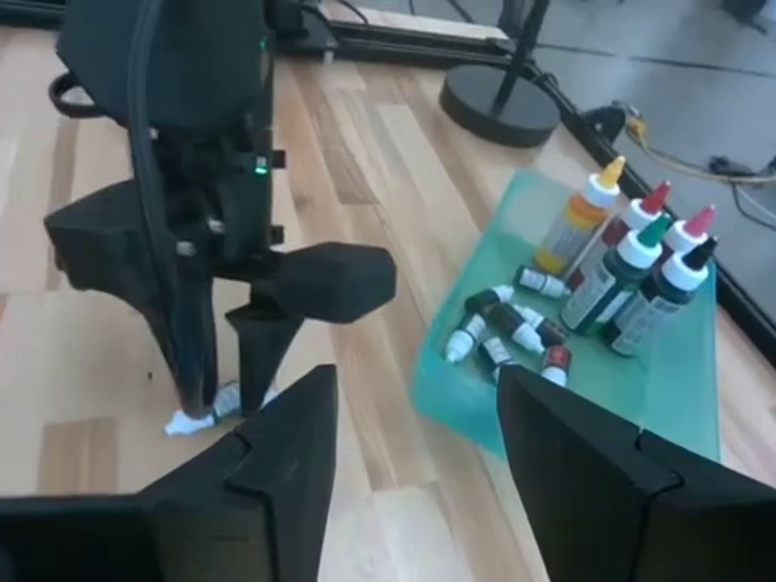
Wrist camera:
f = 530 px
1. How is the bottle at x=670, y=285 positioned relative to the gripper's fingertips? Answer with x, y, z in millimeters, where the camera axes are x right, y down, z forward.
(211, -25, 272)
